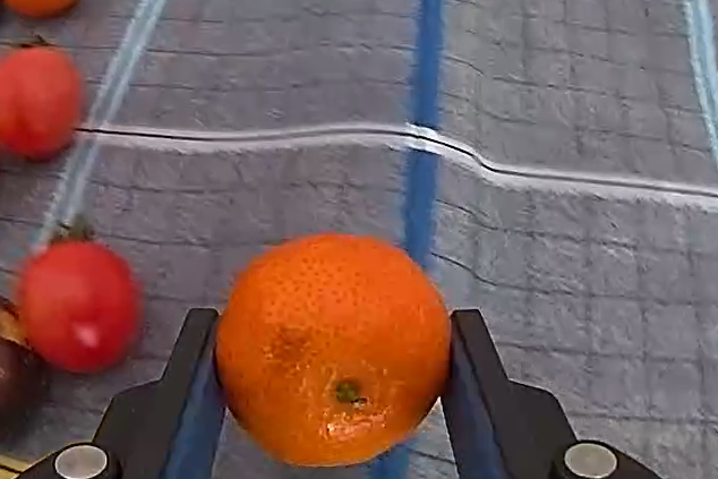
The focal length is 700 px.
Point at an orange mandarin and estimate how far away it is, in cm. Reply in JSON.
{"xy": [334, 348], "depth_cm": 9.8}
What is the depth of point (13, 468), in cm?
14.8
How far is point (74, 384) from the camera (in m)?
0.163
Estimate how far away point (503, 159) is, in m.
0.203
